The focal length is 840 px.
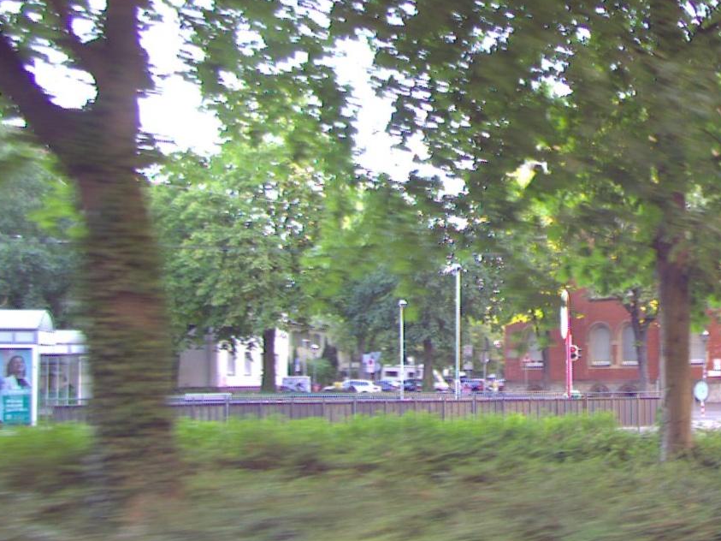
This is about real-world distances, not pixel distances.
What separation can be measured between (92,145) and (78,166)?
0.16 m

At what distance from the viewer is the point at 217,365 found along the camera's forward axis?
60234 mm

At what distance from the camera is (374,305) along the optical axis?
37.5m

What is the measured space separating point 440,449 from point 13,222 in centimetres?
4216

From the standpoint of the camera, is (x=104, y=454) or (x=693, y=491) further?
(x=693, y=491)

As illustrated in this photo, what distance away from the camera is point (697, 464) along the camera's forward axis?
842cm

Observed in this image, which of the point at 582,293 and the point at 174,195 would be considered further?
the point at 582,293

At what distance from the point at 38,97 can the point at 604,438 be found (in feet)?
23.7

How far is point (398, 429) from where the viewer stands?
8617 millimetres

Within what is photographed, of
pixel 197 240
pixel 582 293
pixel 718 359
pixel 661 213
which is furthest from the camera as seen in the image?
pixel 582 293

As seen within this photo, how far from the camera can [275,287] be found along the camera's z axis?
3967 cm

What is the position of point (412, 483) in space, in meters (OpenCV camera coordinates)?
(0.45, 1.78, 7.27)

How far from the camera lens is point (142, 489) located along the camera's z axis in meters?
6.06

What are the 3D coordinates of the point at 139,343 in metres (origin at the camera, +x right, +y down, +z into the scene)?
(-1.50, 0.50, 6.19)

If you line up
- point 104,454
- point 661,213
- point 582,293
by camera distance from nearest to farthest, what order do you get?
point 104,454 → point 661,213 → point 582,293

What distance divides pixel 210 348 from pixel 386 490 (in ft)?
177

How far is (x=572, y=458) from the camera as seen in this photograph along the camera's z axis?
8.90m

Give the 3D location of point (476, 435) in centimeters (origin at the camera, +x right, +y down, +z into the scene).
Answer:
(125, 170, 890)

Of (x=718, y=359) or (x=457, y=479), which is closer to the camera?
(x=457, y=479)

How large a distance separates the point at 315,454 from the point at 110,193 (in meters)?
3.13

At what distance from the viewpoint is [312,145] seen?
32.3 ft

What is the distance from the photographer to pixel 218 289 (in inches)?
1539

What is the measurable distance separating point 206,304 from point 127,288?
3558cm
